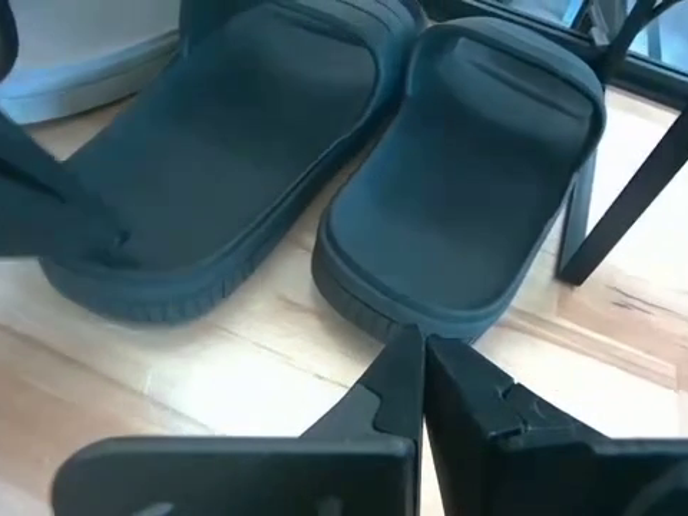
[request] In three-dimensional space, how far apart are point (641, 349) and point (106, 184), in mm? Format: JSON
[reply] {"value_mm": 210}
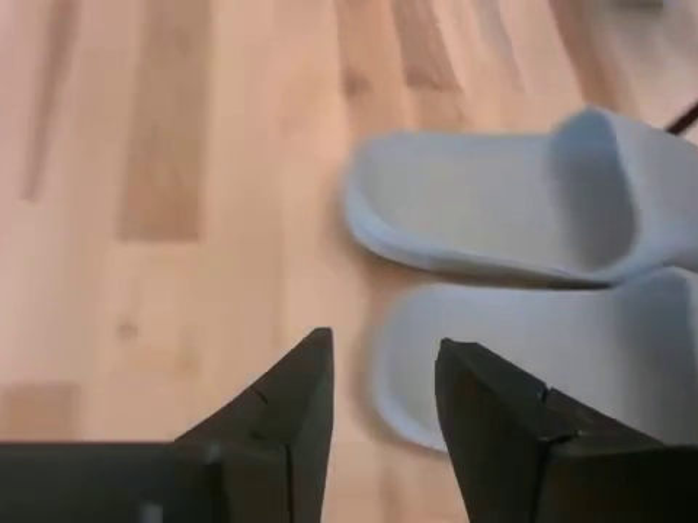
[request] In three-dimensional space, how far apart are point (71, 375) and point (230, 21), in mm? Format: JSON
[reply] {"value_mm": 256}
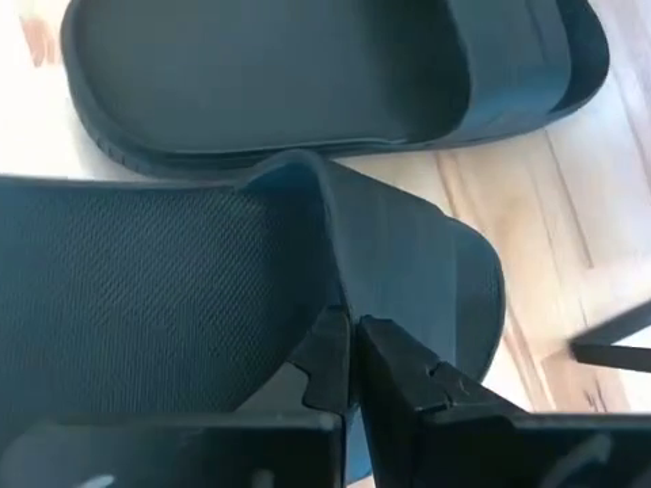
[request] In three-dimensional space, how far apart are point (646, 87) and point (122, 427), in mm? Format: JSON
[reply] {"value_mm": 329}
